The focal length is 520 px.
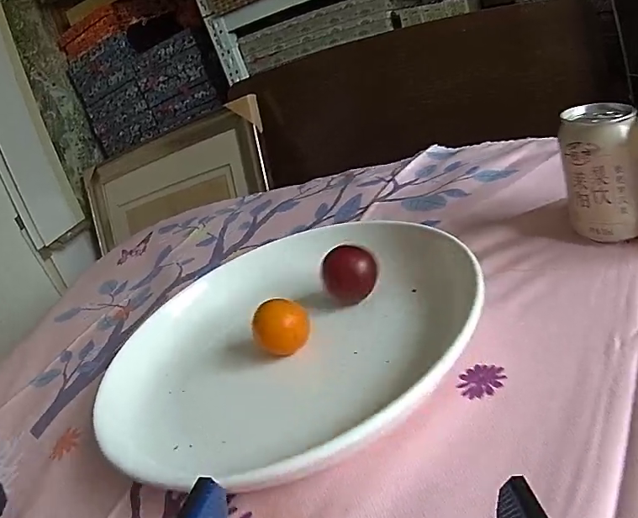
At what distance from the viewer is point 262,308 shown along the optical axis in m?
0.329

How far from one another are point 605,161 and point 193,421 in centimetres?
31.3

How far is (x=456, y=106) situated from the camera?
1.096 m

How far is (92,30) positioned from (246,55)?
0.612 meters

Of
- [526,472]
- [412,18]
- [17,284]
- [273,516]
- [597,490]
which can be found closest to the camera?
[597,490]

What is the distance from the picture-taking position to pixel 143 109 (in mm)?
1520

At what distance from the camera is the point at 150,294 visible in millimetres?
543

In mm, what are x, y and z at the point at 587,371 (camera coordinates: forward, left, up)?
(230, -134, -52)

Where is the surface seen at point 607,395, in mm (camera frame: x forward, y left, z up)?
(211, -136, -60)

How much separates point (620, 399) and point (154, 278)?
0.504 m

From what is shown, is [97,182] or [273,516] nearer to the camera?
[273,516]

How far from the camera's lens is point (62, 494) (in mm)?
291

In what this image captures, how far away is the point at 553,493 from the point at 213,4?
1331 mm

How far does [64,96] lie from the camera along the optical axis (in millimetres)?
1540

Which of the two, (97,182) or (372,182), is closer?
(372,182)

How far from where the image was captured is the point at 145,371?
1.168 ft

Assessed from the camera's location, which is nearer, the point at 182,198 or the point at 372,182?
the point at 372,182

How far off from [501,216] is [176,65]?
4.169 ft

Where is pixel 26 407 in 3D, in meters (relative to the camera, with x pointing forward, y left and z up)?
(0.425, 0.283, -0.127)

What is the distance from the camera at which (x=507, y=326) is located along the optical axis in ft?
0.941

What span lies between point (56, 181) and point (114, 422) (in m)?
1.460

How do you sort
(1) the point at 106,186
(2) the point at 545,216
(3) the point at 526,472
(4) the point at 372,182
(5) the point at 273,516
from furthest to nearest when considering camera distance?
1. (1) the point at 106,186
2. (4) the point at 372,182
3. (2) the point at 545,216
4. (5) the point at 273,516
5. (3) the point at 526,472

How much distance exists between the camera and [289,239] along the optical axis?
43.0 centimetres
